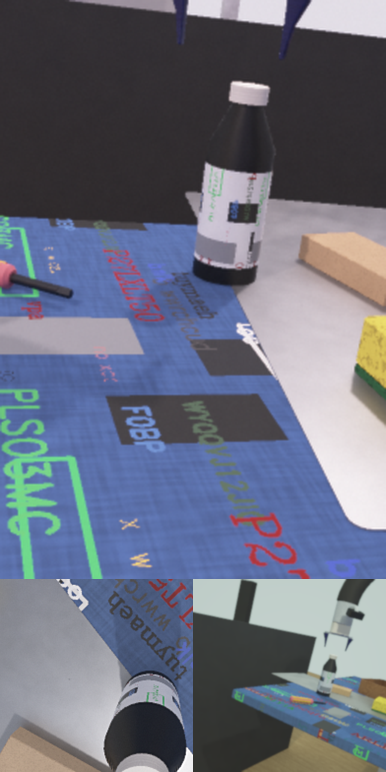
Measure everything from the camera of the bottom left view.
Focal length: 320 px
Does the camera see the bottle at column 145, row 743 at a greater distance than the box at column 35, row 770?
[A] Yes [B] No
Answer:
B
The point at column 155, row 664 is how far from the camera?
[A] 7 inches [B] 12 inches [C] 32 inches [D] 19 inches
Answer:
B
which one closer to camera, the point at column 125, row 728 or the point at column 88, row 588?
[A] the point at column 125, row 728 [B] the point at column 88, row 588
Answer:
A
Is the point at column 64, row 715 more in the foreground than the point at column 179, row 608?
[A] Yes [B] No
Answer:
B
